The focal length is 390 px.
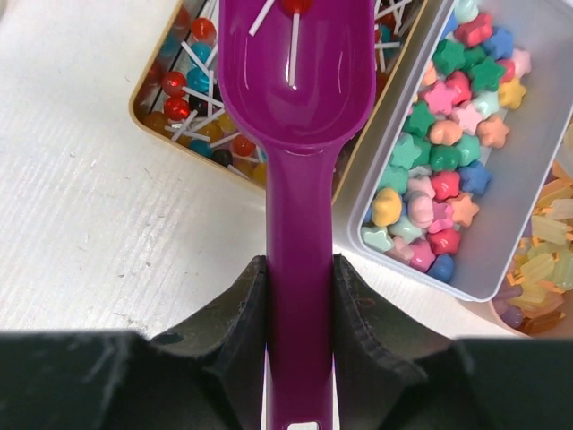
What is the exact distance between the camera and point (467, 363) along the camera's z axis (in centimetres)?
3.2

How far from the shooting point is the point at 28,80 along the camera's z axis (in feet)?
0.734

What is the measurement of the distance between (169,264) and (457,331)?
0.213 m

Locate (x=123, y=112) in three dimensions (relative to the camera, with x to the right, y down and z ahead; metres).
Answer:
(-0.097, -0.061, 0.234)

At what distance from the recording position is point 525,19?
245mm

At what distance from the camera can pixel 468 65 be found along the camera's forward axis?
26.2cm

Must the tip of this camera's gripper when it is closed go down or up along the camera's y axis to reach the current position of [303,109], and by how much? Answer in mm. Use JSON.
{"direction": "up", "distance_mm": 60}

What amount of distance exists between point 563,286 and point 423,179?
133 millimetres

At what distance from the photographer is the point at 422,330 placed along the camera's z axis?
0.079m

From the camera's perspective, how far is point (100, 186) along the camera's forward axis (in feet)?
0.763

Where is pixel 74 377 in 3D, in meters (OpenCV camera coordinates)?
(-0.017, 0.013, 0.032)

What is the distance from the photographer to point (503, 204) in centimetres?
24.4

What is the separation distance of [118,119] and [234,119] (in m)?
0.129

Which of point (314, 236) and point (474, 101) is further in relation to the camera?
point (474, 101)

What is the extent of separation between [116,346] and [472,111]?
0.922ft

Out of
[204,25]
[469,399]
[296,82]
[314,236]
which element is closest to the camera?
[469,399]

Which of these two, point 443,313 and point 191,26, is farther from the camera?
point 443,313

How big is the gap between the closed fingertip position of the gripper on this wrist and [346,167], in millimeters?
89

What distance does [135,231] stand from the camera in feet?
0.778

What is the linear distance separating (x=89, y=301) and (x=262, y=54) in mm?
176

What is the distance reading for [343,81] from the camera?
0.491ft

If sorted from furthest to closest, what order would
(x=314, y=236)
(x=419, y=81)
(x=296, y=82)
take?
1. (x=419, y=81)
2. (x=296, y=82)
3. (x=314, y=236)

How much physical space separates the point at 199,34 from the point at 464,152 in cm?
19.0

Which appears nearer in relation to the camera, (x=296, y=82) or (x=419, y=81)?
(x=296, y=82)

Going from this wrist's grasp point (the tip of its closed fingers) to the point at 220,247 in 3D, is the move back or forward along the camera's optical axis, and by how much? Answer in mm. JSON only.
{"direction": "forward", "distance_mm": 98}

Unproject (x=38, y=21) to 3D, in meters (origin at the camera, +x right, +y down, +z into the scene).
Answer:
(-0.140, -0.109, 0.224)

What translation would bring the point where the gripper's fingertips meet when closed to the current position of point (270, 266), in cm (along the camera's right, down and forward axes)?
(-1.1, -0.2, -2.0)
